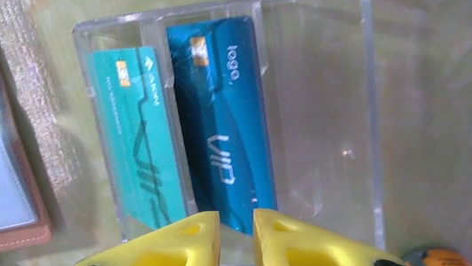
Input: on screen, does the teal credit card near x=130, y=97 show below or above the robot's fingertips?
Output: The teal credit card near x=130, y=97 appears above the robot's fingertips in the picture.
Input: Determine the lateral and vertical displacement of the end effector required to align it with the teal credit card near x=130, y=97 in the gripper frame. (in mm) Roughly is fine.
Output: 44 millimeters left and 9 millimeters up to line up with the teal credit card near x=130, y=97.
